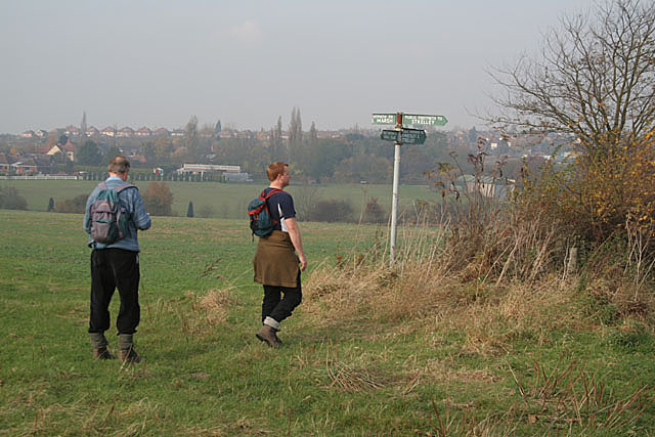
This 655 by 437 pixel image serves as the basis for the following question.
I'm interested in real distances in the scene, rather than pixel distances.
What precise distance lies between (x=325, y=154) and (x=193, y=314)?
68.9m

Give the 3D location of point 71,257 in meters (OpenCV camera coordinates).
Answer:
(-10.59, 1.61, 25.39)

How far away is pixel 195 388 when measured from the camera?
4.88 m

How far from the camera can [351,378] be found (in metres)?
4.91

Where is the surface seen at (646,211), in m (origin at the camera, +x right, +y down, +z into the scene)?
(4.30, -0.10, 8.30)

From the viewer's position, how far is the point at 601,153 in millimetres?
10062

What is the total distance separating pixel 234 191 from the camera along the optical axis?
3044 inches

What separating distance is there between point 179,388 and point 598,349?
4174 mm

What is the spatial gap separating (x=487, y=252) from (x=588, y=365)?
368 centimetres

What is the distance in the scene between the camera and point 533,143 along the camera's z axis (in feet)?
43.0

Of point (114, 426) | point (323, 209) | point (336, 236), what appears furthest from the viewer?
point (323, 209)

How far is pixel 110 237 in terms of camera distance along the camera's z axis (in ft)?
17.6

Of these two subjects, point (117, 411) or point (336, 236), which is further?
point (336, 236)

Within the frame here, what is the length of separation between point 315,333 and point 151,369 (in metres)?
2.33

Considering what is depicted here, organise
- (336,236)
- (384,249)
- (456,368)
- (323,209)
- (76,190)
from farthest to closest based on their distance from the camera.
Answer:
(76,190)
(323,209)
(336,236)
(384,249)
(456,368)

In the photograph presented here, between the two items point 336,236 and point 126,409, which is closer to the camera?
point 126,409

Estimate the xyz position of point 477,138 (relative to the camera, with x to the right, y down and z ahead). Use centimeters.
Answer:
(257, -137, 1054)

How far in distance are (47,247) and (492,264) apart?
2664 cm

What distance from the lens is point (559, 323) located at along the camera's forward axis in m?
6.98

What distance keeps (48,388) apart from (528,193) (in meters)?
7.64

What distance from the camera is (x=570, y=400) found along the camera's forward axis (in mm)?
4512

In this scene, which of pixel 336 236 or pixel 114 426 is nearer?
pixel 114 426

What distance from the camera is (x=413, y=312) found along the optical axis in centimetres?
775
